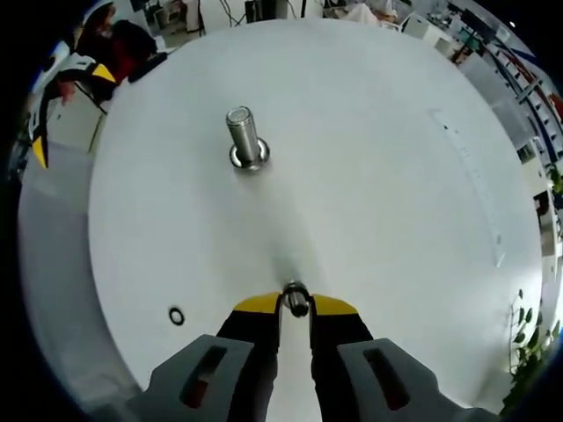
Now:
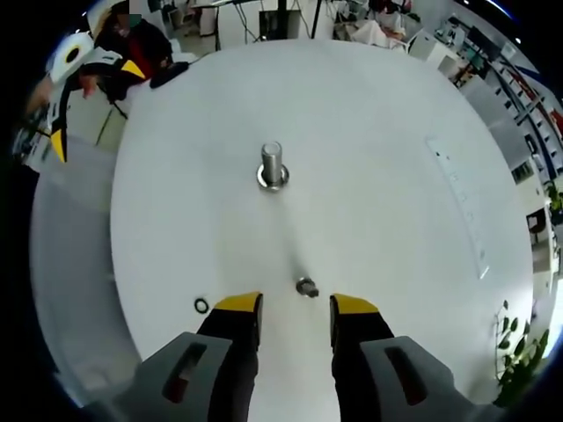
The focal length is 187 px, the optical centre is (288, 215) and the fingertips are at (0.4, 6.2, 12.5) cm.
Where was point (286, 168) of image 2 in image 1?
[265, 143]
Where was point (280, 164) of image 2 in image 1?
[254, 137]
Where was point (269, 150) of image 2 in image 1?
[235, 117]
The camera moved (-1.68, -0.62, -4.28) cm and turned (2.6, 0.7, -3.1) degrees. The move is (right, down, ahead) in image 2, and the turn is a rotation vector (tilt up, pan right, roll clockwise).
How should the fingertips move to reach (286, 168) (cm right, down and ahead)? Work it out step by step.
Same point in image 1: (265, 143)
Lens distortion: small
Corrected for the turn = (265, 143) rotated by (-2.6, -0.7, 3.1) degrees = (267, 151)
Shift in x = 267 - 286 = -19 px
Pixels from centre = 267 - 288 = -21 px
Depth = (focal length * move right - pixels from centre * move ahead) / shift = (187 * (-1.68) - (-21) * (-4.28)) / (-19) = (-314.16 - 89.88) / (-19) = -404.04 / (-19) = 21.3 cm
Right of the camera = (x - centre x) * depth / focal length = (286 - 288) * 21.3 / 187 = -0.2 cm
Down from the camera = (y - centre y) * depth / focal length = (168 - 215) * 21.3 / 187 = -5.4 cm
Offset = (right, down, depth) - fingertips = (-0.2, -5.4, 21.3) - (0.4, 6.2, 12.5) = (-0.6, -11.6, 8.8) cm
If I closed now, would that point be between the fingertips? no
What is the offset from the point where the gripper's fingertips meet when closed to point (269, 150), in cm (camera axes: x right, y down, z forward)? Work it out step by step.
Same point in image 1: (235, 117)
Lens distortion: too large to triangulate
Depth by eye ≈ 15.9 cm
Right of the camera ≈ -1.6 cm
Down from the camera ≈ -5.7 cm
Offset = (right, down, depth) - fingertips = (-1.6, -5.7, 15.9) - (0.4, 6.2, 12.5) = (-2.0, -11.9, 3.4) cm
If I closed now, would that point be between the fingertips? no
